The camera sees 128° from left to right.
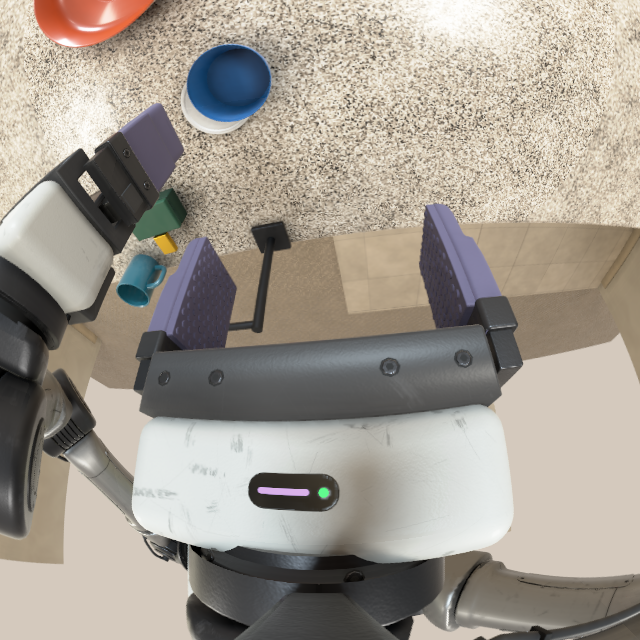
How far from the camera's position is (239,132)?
1.088 ft

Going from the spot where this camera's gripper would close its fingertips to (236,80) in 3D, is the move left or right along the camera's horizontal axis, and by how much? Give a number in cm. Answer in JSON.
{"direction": "left", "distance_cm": 10.3}

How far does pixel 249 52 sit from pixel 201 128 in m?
0.13

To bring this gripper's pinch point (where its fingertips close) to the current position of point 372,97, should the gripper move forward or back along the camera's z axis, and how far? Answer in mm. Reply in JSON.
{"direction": "forward", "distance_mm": 164}

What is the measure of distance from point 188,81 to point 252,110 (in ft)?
0.29

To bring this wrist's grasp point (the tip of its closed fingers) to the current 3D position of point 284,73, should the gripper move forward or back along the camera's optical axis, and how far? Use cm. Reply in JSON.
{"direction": "forward", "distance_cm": 13.6}

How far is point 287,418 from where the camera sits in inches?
2.41

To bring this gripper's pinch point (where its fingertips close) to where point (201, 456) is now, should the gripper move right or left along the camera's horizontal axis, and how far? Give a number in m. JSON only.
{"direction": "left", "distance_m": 0.027}

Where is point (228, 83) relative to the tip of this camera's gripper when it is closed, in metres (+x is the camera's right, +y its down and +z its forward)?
(-0.114, -0.264, 0.133)

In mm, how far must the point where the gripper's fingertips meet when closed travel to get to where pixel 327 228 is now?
381

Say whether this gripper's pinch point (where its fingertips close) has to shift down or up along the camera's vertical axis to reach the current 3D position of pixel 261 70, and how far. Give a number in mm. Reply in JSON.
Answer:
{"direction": "up", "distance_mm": 271}

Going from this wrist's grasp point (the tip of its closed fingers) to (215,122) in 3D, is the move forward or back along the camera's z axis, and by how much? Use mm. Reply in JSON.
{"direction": "forward", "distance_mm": 181}

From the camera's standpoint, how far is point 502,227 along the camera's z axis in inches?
59.57

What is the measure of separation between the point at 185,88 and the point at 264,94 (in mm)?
110

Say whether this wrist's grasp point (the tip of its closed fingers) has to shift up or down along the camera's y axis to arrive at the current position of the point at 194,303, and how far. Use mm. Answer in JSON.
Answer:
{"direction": "down", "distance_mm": 26}

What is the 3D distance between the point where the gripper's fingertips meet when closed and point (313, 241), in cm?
163.6

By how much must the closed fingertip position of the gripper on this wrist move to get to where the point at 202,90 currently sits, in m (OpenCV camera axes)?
(-0.144, -0.250, 0.124)

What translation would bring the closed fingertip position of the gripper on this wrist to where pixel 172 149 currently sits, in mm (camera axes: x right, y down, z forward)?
(-84, -66, 2)

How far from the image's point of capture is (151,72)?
0.23 meters

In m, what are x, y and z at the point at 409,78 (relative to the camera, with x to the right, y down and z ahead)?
(0.115, -0.310, 0.263)
